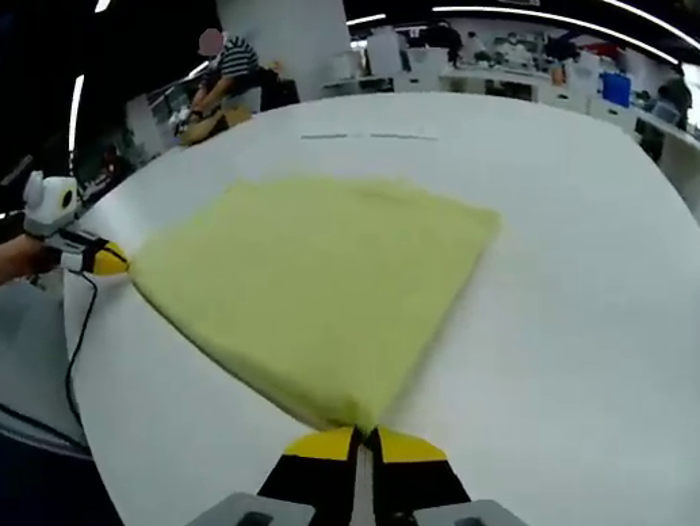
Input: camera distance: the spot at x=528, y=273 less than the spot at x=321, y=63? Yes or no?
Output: yes
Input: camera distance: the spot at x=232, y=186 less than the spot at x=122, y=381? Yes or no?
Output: no
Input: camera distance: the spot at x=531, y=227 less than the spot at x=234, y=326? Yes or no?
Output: no
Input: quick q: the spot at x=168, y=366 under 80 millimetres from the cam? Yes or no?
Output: no
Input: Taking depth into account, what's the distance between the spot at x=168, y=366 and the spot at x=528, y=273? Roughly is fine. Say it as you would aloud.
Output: two hundred sixty-five millimetres
